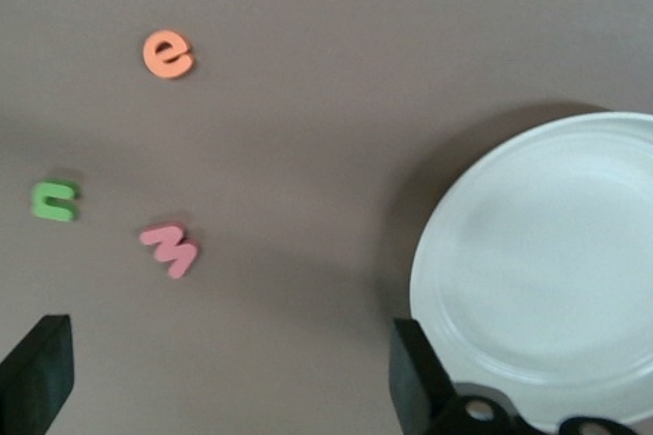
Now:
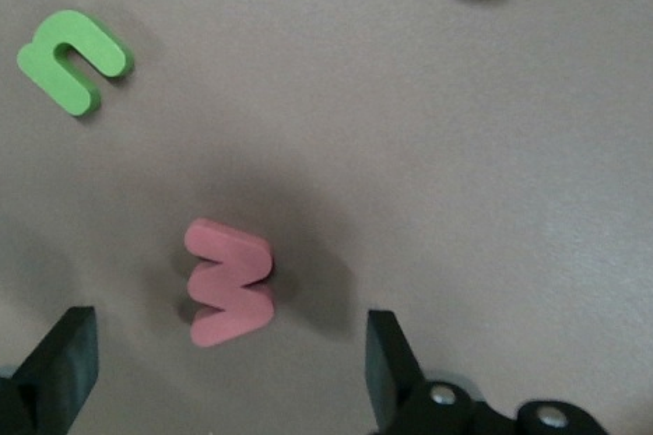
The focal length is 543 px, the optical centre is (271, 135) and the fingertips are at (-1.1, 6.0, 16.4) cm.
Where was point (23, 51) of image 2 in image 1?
[33, 208]
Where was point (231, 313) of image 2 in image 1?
[180, 258]
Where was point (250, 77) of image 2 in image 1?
[124, 162]
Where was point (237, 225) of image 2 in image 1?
[160, 222]
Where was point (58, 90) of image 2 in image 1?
[56, 215]
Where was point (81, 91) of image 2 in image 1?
[65, 211]
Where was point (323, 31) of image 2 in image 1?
[134, 126]
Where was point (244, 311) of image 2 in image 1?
[184, 254]
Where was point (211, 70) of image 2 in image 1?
[108, 169]
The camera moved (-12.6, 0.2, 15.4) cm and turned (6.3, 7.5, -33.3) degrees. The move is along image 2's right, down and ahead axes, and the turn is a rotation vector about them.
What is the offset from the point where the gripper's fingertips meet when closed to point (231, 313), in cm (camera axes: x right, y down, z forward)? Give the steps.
In image 1: (180, 258)
Lens distortion: small
Corrected for the turn = (180, 258) rotated by (-6.3, -7.5, 33.3) degrees = (31, 229)
Disparity in x = 31 − 231 = -200 px
Pixels from centre = 31 − 271 = -240 px
Depth = (focal length × move right − pixels from centre × move ahead) / disparity = (543 × (-12.6) − (-240) × 15.4) / (-200) = (-6841.8 − (-3696)) / (-200) = -3145.8 / (-200) = 15.7 cm
Right of the camera = (x − centre x) × depth / focal length = (231 − 271) × 15.7 / 543 = -1.2 cm
Down from the camera = (y − centre y) × depth / focal length = (313 − 135) × 15.7 / 543 = 5.1 cm
From the fingertips = (right, down, depth) − fingertips = (-1.2, 5.1, 15.7) − (-1.1, 6.0, 16.4) = (-0.1, -0.9, -0.7) cm
Is that point where the fingertips would close? yes
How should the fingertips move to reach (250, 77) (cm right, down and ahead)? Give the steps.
In image 1: (124, 162)
Lens distortion: small
Corrected for the turn = (124, 162) rotated by (-6.3, -7.5, 33.3) degrees = (40, 111)
Disparity in x = 40 − 250 = -210 px
Pixels from centre = 40 − 271 = -231 px
Depth = (focal length × move right − pixels from centre × move ahead) / disparity = (543 × (-12.6) − (-231) × 15.4) / (-210) = (-6841.8 − (-3557.4)) / (-210) = -3284.4 / (-210) = 15.6 cm
Right of the camera = (x − centre x) × depth / focal length = (250 − 271) × 15.6 / 543 = -0.6 cm
Down from the camera = (y − centre y) × depth / focal length = (77 − 135) × 15.6 / 543 = -1.7 cm
From the fingertips = (right, down, depth) − fingertips = (-0.6, -1.7, 15.6) − (-1.1, 6.0, 16.4) = (0.5, -7.7, -0.8) cm
Is that point where the fingertips would close? no
